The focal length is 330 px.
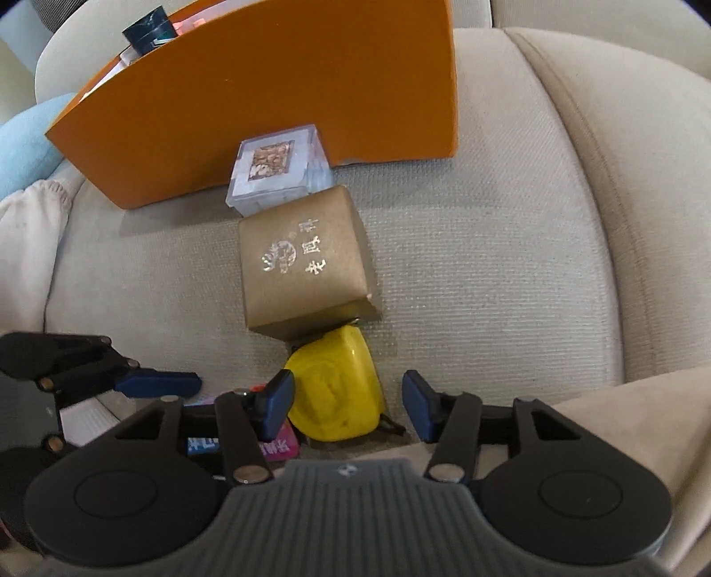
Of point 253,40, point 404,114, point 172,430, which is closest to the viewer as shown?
point 172,430

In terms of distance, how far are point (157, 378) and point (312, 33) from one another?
203 millimetres

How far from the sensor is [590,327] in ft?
0.482

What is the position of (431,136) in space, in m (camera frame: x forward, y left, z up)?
(0.176, -0.043, 0.099)

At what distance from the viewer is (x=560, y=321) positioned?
0.495ft

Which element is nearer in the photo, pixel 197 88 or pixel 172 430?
pixel 172 430

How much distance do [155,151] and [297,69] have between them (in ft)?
0.420

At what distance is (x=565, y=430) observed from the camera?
0.217 ft

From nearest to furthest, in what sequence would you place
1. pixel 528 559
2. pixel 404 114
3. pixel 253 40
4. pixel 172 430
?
pixel 528 559, pixel 172 430, pixel 253 40, pixel 404 114

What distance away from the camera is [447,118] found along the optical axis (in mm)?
161

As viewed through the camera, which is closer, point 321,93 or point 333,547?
point 333,547

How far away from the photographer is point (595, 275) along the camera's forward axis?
156 millimetres

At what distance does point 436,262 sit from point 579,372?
0.102 meters

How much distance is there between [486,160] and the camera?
7.91 inches

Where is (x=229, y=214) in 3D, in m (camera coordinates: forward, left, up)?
(0.229, 0.098, 0.066)

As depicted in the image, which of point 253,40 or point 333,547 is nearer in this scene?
point 333,547

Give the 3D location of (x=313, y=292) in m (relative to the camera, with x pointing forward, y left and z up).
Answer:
(0.144, 0.020, 0.004)

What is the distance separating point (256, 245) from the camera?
0.158m

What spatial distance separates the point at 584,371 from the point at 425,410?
0.109 meters

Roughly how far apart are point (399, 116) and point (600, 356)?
0.174 metres

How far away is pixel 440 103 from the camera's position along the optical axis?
0.152m

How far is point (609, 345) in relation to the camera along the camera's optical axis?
14.4cm

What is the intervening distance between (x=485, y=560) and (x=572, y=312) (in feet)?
0.508
